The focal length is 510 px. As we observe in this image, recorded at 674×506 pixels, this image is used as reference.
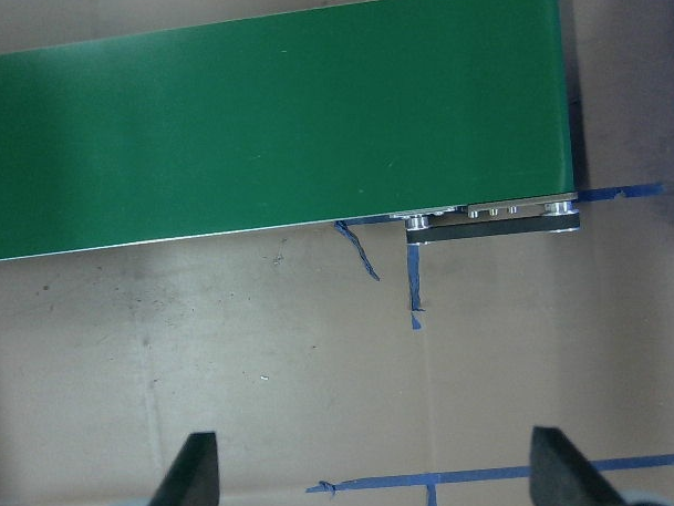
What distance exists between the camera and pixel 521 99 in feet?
1.200

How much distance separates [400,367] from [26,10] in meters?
0.453

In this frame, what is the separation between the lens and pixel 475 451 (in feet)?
1.517

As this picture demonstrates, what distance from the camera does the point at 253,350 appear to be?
1.515 ft

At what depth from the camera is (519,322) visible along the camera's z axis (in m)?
0.450

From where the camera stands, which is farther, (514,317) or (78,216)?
(514,317)

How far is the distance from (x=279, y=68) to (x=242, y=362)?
0.255 meters

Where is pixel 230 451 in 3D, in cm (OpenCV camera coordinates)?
(-9.8, 18.2, 47.1)

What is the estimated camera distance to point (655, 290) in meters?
0.443

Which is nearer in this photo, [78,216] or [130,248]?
[78,216]

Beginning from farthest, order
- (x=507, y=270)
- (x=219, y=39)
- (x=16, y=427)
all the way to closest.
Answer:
1. (x=16, y=427)
2. (x=507, y=270)
3. (x=219, y=39)

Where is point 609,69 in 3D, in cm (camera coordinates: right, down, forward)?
(22.8, -15.4, 42.6)

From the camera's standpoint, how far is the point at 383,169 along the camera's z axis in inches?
14.68

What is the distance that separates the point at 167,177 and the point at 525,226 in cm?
26.7

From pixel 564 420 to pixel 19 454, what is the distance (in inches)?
19.88

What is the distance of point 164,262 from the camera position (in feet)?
1.500

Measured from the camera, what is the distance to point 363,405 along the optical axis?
0.463 meters

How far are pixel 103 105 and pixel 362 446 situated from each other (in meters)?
0.358

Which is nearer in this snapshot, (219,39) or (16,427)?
(219,39)

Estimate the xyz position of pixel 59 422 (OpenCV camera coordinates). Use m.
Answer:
(-0.258, 0.157, 0.474)

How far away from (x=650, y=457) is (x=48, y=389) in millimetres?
552

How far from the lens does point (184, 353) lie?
18.27 inches

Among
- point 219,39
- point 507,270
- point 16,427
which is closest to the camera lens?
point 219,39
